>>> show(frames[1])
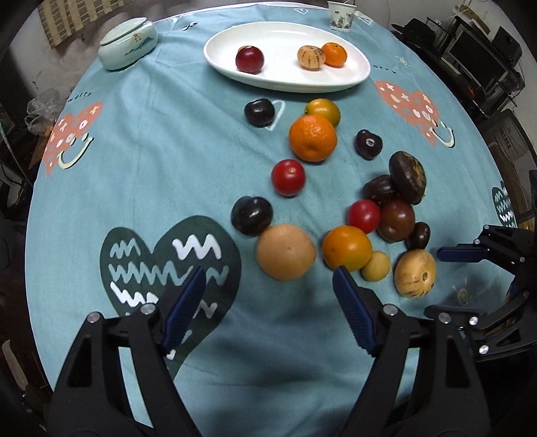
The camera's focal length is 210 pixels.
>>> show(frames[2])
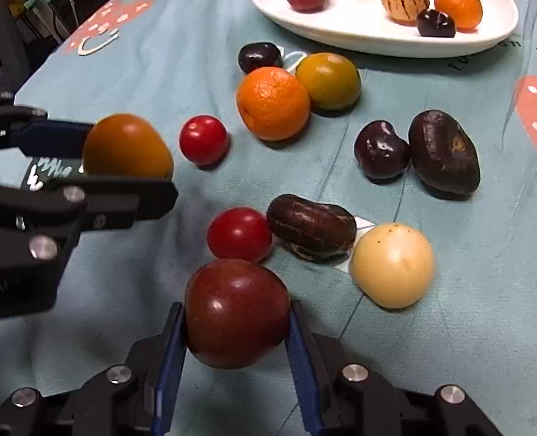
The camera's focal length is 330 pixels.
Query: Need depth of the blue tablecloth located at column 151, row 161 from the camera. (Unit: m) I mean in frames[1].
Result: around 0.186m
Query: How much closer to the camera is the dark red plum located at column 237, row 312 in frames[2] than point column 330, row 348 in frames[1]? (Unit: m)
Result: 0.042m
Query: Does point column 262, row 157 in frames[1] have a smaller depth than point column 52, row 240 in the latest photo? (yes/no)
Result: no
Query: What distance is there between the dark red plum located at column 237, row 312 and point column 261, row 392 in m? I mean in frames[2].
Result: around 0.066m
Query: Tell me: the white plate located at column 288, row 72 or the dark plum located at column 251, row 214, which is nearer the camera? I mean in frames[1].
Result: the dark plum
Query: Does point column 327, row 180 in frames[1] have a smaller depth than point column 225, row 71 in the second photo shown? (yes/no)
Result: yes
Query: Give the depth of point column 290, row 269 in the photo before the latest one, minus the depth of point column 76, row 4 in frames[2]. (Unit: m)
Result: -1.105m
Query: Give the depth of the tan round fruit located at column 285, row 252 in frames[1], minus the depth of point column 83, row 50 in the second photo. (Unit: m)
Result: -0.210m
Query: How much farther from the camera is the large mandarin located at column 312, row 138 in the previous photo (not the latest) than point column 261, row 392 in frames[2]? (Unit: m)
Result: 0.030m
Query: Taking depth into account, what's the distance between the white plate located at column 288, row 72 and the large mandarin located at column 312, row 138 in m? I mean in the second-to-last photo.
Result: around 0.151m
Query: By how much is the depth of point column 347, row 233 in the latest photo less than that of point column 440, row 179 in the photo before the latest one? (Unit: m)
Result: 0.065m
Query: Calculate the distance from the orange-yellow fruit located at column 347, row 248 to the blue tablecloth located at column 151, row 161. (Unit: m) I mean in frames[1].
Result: around 0.202m
